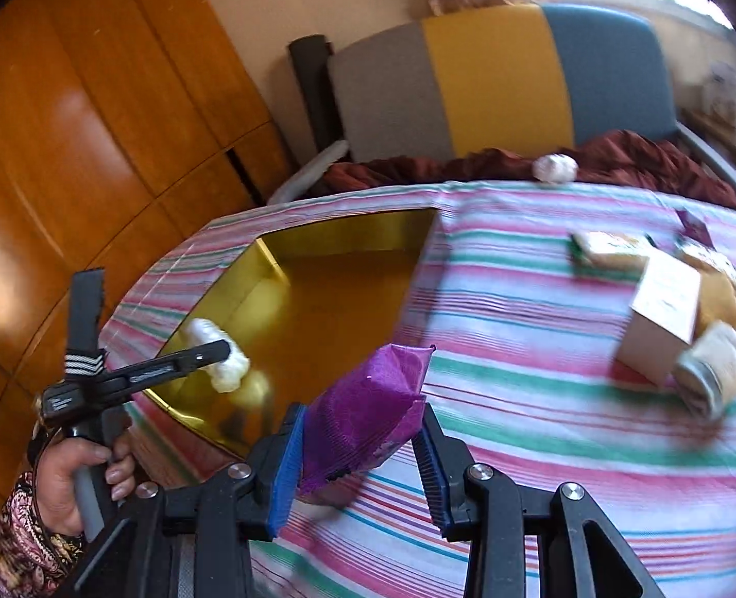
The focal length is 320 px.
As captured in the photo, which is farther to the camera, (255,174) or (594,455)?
(255,174)

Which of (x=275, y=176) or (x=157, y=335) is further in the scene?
(x=275, y=176)

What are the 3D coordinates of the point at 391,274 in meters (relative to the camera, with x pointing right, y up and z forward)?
(0.025, 0.026, 0.337)

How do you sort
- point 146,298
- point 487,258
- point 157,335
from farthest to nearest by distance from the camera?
point 146,298
point 157,335
point 487,258

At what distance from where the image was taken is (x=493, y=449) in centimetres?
17.0

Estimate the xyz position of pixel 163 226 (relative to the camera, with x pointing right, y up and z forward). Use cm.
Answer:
(-71.3, 27.3, 93.1)

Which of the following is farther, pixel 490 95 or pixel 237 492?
pixel 490 95

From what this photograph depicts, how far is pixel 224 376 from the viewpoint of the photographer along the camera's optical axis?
26.5 cm

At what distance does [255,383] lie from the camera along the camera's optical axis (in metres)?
0.292

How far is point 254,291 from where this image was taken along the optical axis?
1.391 feet

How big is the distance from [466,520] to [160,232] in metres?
1.179

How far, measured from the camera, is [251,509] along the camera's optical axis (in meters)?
0.062

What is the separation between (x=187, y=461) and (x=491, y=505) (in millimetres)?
289

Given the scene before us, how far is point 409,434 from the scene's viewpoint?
0.312 ft

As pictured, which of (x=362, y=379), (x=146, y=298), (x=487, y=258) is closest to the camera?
(x=362, y=379)

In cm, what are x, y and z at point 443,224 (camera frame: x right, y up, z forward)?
(7.4, 7.4, 30.2)

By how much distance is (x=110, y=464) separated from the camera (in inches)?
6.19

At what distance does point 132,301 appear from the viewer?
693mm

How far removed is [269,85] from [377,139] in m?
0.736

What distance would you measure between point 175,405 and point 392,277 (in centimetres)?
29.2

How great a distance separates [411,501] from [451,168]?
1.646 ft

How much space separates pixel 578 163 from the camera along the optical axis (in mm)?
458

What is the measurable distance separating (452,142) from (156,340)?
3.064 feet
